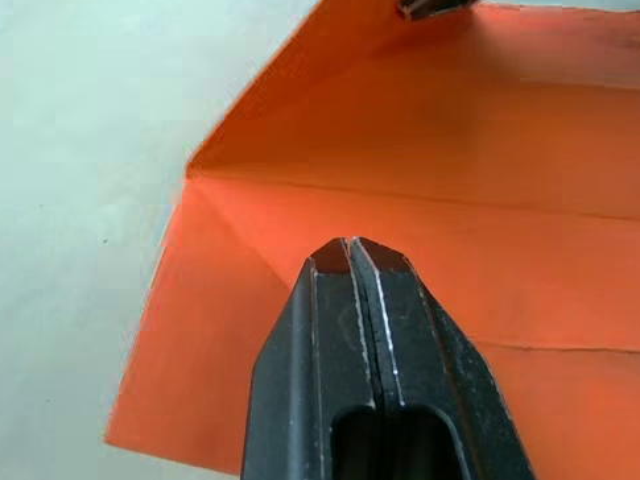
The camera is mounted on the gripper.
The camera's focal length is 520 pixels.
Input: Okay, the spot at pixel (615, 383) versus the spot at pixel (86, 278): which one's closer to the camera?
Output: The spot at pixel (615, 383) sits closer.
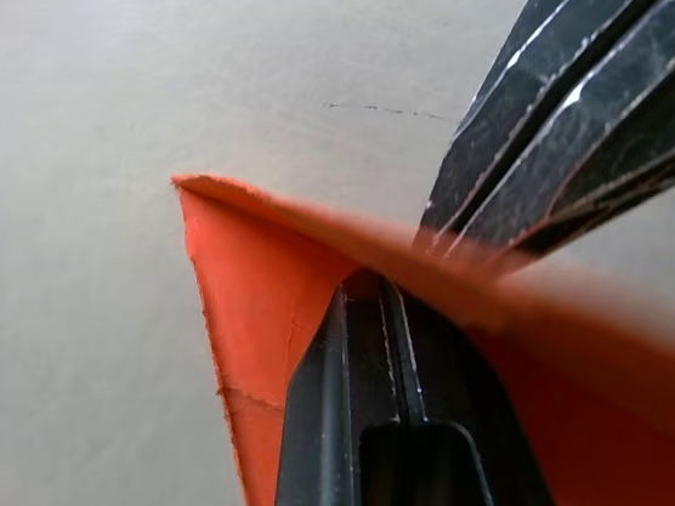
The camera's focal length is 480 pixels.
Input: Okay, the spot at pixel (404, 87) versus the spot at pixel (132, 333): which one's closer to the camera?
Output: The spot at pixel (132, 333) sits closer.
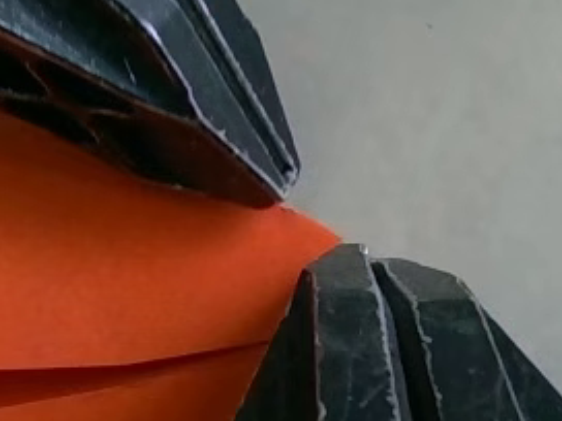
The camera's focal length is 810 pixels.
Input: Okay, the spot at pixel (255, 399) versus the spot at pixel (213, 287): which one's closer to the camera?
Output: The spot at pixel (255, 399) sits closer.
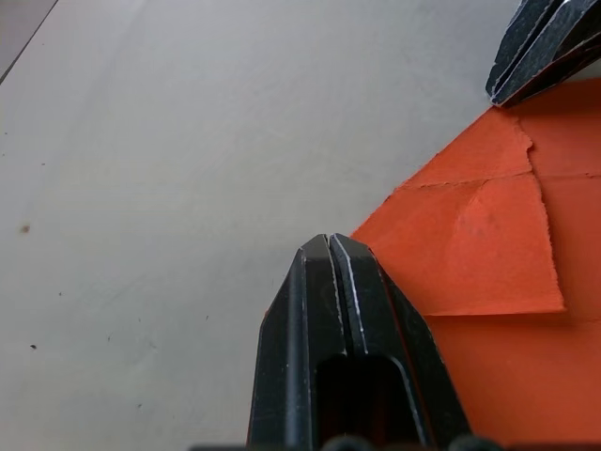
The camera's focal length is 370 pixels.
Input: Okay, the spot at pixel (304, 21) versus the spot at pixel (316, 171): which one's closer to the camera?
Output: The spot at pixel (316, 171) sits closer.
